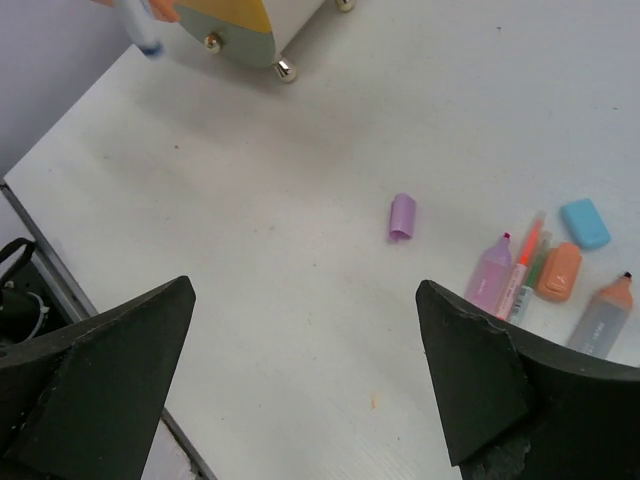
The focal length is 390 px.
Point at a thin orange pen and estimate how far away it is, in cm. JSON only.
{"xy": [527, 250], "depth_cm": 32.6}
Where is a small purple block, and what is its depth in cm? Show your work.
Location: (402, 216)
Endpoints: (399, 240), (405, 194)
Size in pixels = √((405 − 399)² + (240 − 194)²) = 46 px
True size ≈ 4.4 cm
Distance = focal length × true size / size in pixels = 390 × 4.4 / 46 = 37.3 cm
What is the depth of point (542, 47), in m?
0.400
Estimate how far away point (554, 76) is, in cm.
38.4
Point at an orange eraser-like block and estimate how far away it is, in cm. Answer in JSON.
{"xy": [558, 271], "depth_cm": 30.3}
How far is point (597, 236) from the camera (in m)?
0.303
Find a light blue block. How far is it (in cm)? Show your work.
Location: (585, 221)
Endpoints: (571, 202), (597, 248)
Size in pixels = √((597 − 571)² + (248 − 202)²) = 53 px
True size ≈ 4.2 cm
Distance = focal length × true size / size in pixels = 390 × 4.2 / 53 = 30.9 cm
